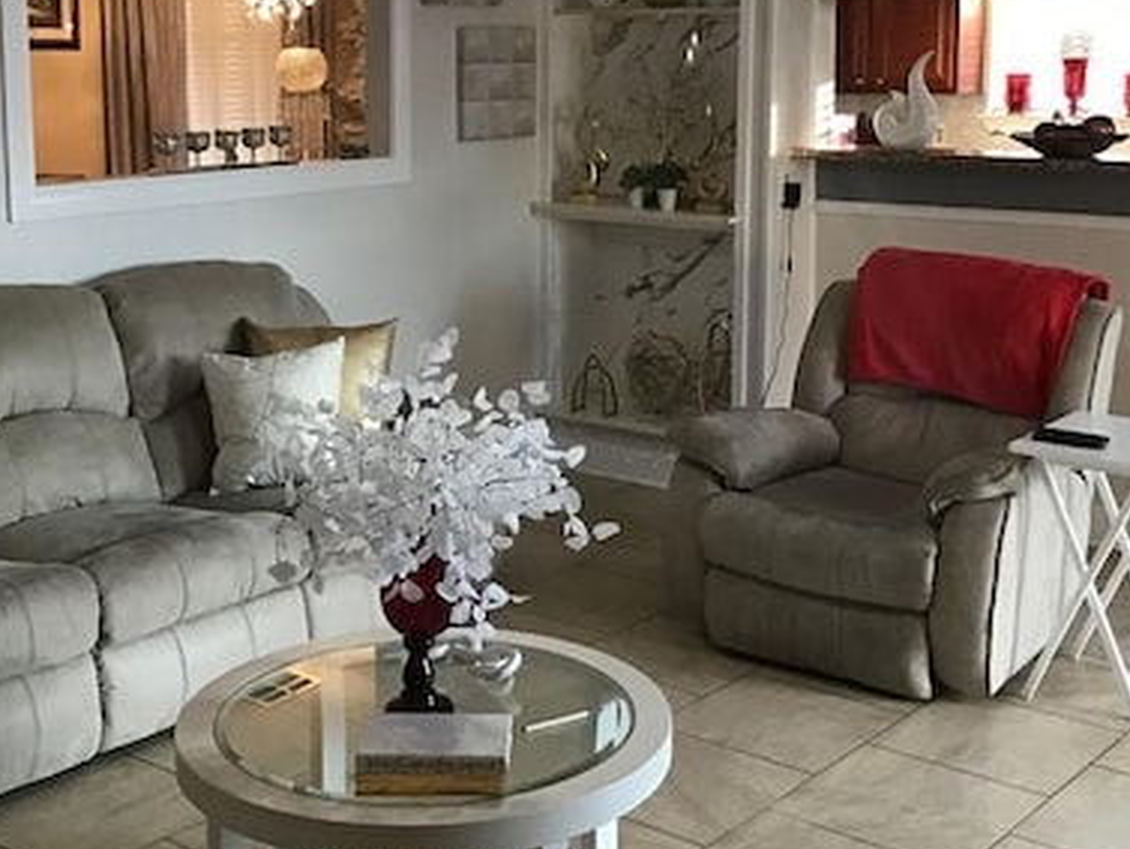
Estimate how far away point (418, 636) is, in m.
2.904
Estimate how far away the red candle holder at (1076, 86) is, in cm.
664.8
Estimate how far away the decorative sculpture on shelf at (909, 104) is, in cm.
575.4
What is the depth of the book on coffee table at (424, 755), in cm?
270.1
